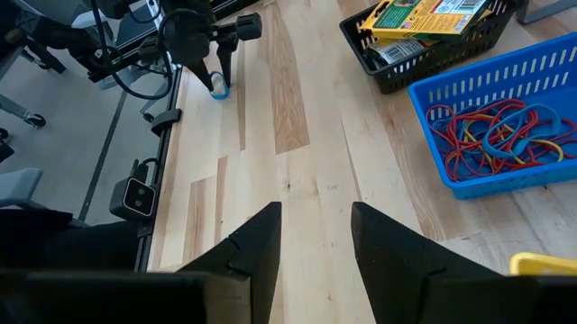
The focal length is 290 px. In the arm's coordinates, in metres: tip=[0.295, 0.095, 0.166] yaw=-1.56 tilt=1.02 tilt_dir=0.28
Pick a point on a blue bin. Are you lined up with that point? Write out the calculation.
Blue bin: pixel (529, 75)
Spot straight below the gripper: (385, 297)
Error right in the picture ≈ 0.162 m
Error up in the picture ≈ 0.169 m
Picture right, in the arm's axes = (cos(yaw), sin(yaw)) = (cos(-1.56), sin(-1.56)) = (0.011, -1.000)
Picture up, in the arm's axes = (-sin(yaw), cos(yaw)) = (1.000, 0.011)
Move = error right * picture right + error up * picture up = 0.162 * (0.011, -1.000) + 0.169 * (1.000, 0.011) = (0.171, -0.160) m
Target = tip + move = (0.295, 0.095) + (0.171, -0.160) = (0.466, -0.065) m
Length of the move = sqrt(0.171^2 + (-0.160)^2) = 0.234 m
Lined up (within 0.02 m)? 0.234 >= 0.02, so no
